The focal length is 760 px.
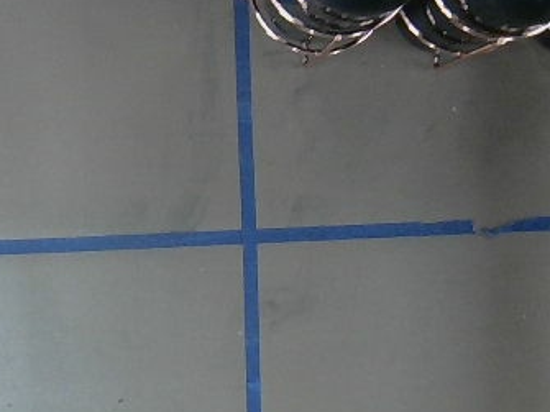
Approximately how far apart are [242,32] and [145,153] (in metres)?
0.102

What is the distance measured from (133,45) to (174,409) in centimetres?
24.7

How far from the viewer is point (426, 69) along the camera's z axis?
52.1cm

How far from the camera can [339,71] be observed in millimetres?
516

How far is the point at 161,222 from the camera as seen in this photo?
0.507 meters

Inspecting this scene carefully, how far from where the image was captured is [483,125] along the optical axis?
1.729 feet

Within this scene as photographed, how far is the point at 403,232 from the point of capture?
52.4 centimetres

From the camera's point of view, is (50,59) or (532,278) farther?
(532,278)

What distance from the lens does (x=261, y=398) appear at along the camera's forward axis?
1.698 ft

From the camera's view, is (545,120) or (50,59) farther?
(545,120)

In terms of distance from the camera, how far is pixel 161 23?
0.503 meters

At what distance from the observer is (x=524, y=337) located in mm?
535

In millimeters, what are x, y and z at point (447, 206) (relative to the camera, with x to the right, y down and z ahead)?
(116, 1, 526)

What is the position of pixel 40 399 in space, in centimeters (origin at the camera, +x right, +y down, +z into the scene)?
(-16.1, 13.2, 50.2)

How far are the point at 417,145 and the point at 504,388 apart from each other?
0.181 metres

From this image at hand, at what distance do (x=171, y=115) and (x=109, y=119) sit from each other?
0.041 meters

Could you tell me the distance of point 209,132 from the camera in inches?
20.01

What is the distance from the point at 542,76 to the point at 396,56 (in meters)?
0.100

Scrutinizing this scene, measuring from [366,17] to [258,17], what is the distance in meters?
0.145

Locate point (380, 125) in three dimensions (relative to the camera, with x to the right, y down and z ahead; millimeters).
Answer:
(70, -53, 520)
